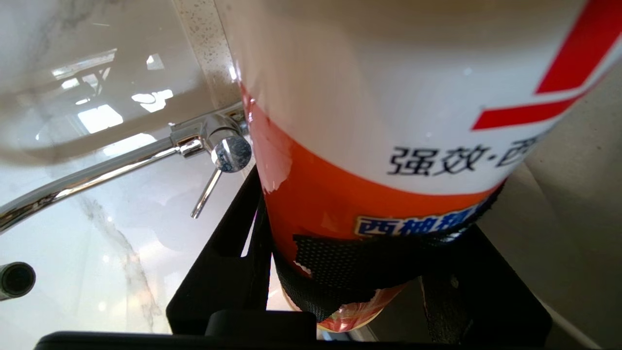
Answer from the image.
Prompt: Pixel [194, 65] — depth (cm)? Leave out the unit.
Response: 40.7

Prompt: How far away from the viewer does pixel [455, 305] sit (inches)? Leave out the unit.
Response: 3.1

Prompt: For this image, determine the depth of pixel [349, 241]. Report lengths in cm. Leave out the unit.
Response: 7.3

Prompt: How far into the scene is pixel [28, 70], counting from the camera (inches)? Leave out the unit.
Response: 13.4

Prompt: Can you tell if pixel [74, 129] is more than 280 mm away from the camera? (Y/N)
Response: Y.

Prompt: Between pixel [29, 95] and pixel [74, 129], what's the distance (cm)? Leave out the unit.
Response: 5.3

